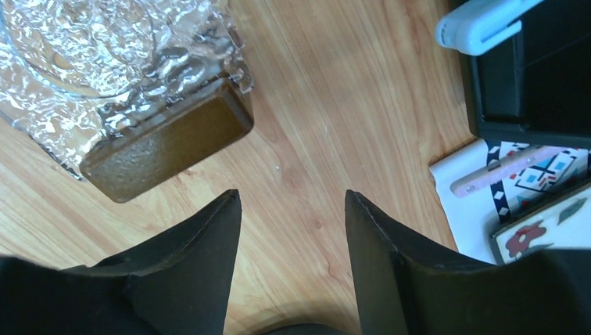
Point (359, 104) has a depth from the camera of 20.6 centimetres.
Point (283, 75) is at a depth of 18.7 centimetres.
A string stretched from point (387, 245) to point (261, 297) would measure 23.5 centimetres.
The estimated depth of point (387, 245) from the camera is 8.5 centimetres.
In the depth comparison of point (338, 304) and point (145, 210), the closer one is point (145, 210).
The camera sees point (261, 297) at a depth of 29.5 centimetres.
